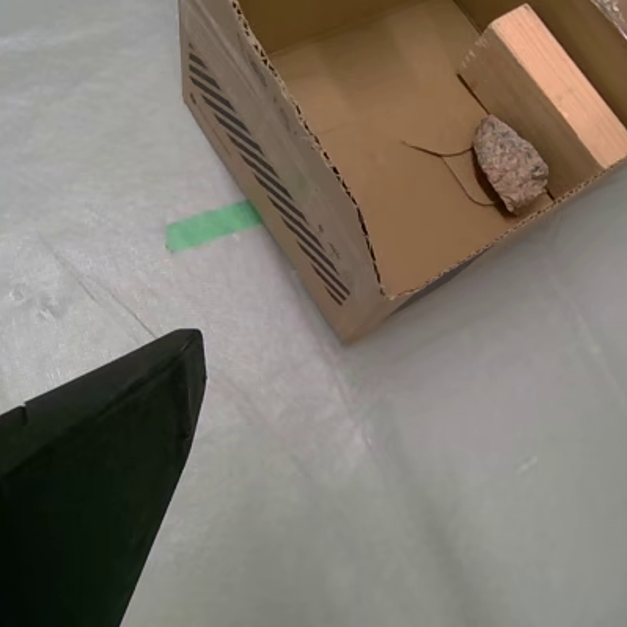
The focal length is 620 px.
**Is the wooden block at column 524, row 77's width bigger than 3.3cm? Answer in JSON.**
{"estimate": true}

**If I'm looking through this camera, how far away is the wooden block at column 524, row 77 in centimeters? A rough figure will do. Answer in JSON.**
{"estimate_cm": 42}

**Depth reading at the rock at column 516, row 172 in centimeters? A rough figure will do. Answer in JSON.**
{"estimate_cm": 43}

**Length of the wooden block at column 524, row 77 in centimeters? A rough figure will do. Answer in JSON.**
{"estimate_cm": 12}

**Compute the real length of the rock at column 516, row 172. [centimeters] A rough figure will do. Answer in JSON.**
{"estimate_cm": 7}

